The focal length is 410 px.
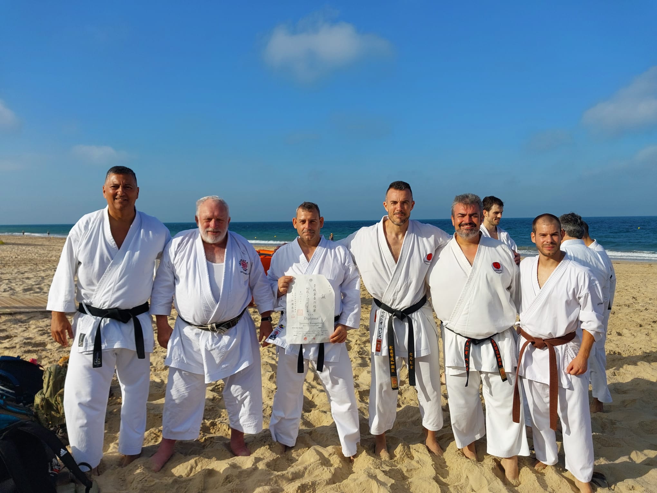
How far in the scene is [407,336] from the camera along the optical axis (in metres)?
3.33

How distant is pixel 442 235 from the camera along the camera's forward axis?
3.56 m

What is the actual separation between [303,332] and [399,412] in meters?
1.57

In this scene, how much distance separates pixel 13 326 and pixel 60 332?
407 cm

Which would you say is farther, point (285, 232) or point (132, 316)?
point (285, 232)

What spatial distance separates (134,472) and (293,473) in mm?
1147

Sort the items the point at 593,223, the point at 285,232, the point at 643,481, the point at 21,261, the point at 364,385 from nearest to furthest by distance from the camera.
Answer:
the point at 643,481, the point at 364,385, the point at 21,261, the point at 285,232, the point at 593,223

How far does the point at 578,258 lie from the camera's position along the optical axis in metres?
3.96

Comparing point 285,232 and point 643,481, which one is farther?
point 285,232

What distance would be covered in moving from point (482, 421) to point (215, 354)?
7.27 ft

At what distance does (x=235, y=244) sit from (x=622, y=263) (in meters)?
19.6

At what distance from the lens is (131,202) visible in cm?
309

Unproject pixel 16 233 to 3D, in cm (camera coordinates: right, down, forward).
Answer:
(-3709, -151, 4897)

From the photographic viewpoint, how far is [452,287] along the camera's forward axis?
324cm

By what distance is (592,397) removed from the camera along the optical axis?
4.39m

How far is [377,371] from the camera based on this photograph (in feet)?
11.1

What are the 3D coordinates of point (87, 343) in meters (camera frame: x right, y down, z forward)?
(-1.70, 0.69, 2.90)

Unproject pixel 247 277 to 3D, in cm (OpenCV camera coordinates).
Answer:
(-65, 25, 330)

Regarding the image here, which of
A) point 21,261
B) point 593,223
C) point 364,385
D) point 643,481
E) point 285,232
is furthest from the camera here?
point 593,223

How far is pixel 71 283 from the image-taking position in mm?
2965

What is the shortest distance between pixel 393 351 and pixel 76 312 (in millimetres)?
2483

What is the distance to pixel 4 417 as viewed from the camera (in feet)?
9.14

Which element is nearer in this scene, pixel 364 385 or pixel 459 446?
pixel 459 446
